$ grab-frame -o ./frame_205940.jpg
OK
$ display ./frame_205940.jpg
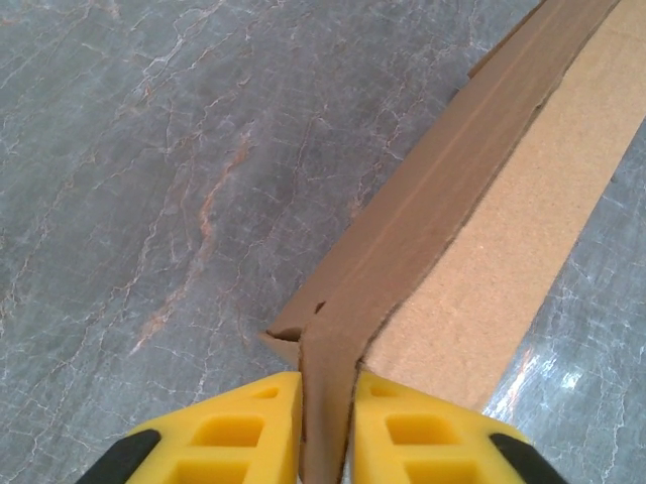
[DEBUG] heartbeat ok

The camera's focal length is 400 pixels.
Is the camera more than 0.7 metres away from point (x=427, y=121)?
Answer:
Nope.
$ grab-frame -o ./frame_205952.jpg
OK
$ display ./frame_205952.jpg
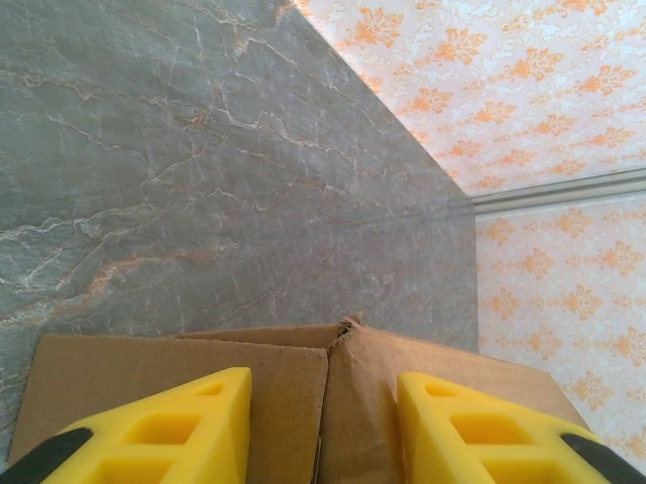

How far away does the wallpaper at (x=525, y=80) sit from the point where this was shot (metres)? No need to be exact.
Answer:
0.47
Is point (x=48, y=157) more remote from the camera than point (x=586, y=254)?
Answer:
Nope.
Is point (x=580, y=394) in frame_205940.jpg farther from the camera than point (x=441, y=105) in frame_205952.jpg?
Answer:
Nope.
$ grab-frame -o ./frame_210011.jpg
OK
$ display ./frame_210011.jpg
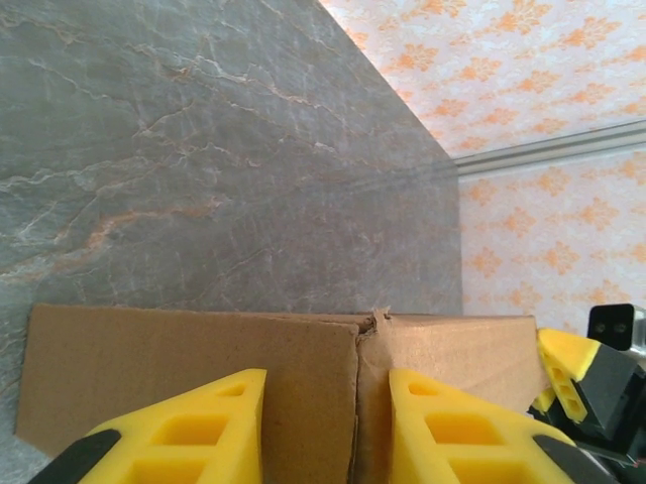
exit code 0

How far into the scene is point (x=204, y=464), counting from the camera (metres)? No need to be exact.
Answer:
0.06
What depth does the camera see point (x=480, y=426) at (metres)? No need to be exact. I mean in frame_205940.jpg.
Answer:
0.06
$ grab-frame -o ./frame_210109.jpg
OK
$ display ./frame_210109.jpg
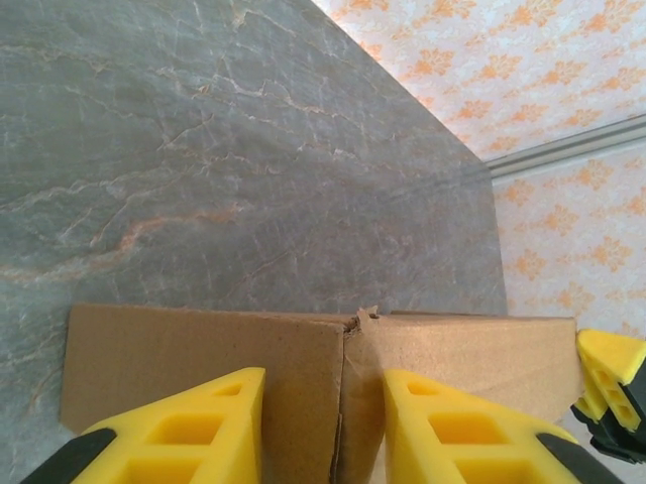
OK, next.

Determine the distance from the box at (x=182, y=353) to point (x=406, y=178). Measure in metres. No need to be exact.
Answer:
0.41
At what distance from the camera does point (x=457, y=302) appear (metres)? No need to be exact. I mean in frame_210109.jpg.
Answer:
0.53
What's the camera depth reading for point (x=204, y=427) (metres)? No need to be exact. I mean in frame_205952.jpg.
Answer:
0.07
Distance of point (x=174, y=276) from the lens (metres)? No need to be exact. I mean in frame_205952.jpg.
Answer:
0.24
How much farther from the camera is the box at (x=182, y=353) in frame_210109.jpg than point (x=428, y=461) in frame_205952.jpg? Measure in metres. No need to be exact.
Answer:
0.05
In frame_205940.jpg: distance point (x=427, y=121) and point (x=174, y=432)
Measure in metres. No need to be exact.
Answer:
0.33
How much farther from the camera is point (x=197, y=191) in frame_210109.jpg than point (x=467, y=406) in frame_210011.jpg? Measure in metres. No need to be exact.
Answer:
0.18
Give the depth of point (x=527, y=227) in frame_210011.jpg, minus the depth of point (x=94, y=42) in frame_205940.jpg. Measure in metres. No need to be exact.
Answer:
0.41
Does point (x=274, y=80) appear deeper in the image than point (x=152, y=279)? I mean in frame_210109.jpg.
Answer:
Yep.
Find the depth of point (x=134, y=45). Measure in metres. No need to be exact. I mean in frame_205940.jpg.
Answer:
0.32
